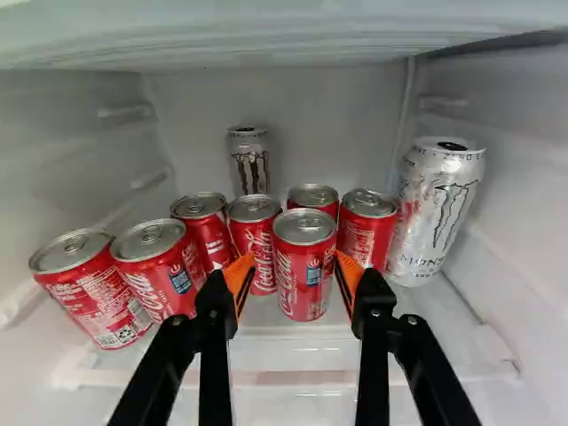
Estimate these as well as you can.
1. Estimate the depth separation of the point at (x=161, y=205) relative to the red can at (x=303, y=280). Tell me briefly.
5.7 in.
